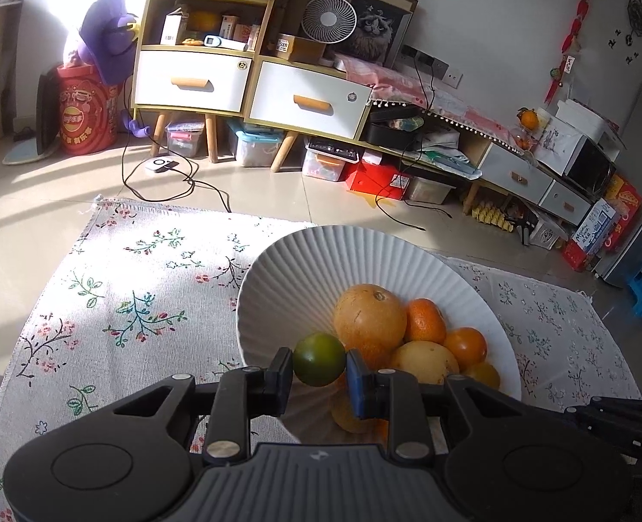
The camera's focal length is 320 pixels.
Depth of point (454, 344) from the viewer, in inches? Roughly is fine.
8 inches
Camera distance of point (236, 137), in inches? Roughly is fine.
41 inches
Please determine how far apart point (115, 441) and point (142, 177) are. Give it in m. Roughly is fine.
1.00 metres
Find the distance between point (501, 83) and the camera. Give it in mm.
1140 millimetres
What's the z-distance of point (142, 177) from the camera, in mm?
858 millimetres
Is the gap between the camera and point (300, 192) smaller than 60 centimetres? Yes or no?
no
